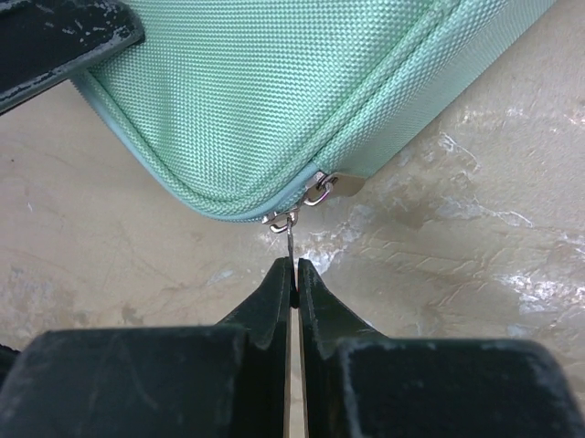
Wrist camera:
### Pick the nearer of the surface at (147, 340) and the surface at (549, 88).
the surface at (147, 340)

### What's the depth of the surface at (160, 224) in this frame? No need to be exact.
10 inches

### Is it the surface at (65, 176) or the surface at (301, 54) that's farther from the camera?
the surface at (65, 176)

